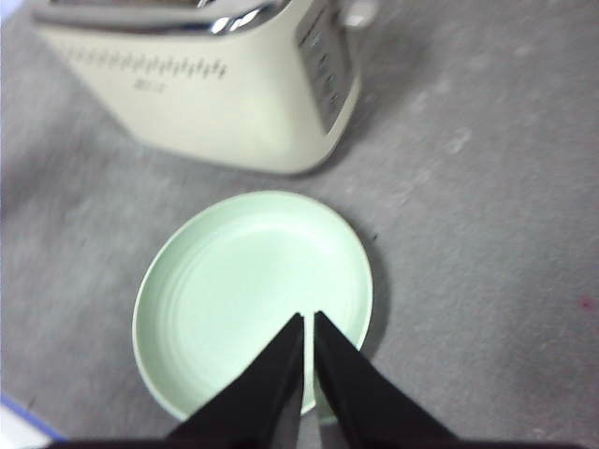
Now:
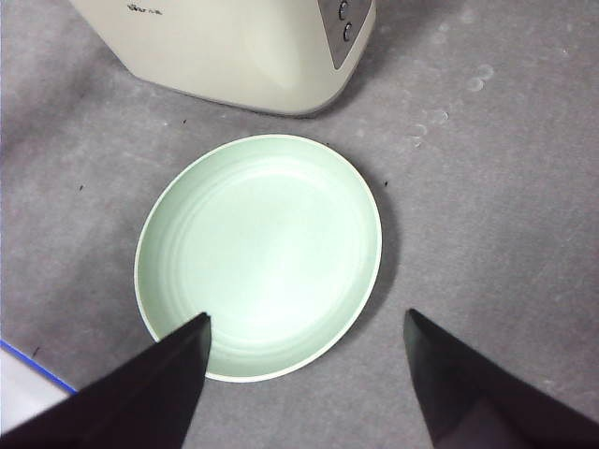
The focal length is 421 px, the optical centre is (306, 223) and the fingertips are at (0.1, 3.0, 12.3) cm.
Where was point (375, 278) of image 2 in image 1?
[367, 328]
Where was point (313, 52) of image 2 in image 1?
[303, 120]
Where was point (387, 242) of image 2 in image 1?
[378, 293]
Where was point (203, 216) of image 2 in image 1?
[201, 269]
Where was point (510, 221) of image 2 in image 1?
[493, 272]
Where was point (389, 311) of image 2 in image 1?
[382, 360]
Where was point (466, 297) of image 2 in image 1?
[455, 347]
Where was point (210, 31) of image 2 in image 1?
[210, 103]
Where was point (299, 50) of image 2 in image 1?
[291, 119]
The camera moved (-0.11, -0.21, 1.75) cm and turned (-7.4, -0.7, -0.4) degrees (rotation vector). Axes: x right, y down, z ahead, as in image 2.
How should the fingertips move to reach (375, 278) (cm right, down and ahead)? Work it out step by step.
Match in image 1: (367, 328)
Lens distortion: small
Without the rotation = (367, 328) rotated by (7.4, 0.7, 0.4) degrees = (370, 272)
Parallax in y = 272 - 278 = -6 px, too small to triangulate
Estimated depth ≈ 31.8 cm
Right of the camera = (x - centre x) · depth / focal length = (375 - 306) · 31.8 / 421 = 5.2 cm
Down from the camera = (y - centre y) · depth / focal length = (278 - 223) · 31.8 / 421 = 4.2 cm
From the fingertips = (right, down, depth) - fingertips = (5.2, 4.2, 31.8) - (0.1, 3.0, 12.3) = (5.1, 1.2, 19.5) cm
Between the fingers? no
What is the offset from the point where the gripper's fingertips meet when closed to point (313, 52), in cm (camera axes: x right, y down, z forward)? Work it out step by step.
Match in image 1: (303, 120)
Lens distortion: small
Without the rotation = (303, 120) rotated by (7.4, 0.7, 0.4) degrees = (309, 60)
Parallax in y = 60 - 52 = 8 px, too small to triangulate
Estimated depth ≈ 31.5 cm
Right of the camera = (x - centre x) · depth / focal length = (313 - 306) · 31.5 / 421 = 0.5 cm
Down from the camera = (y - centre y) · depth / focal length = (52 - 223) · 31.5 / 421 = -12.8 cm
From the fingertips = (right, down, depth) - fingertips = (0.5, -12.8, 31.5) - (0.1, 3.0, 12.3) = (0.4, -15.8, 19.2) cm
Between the fingers? no
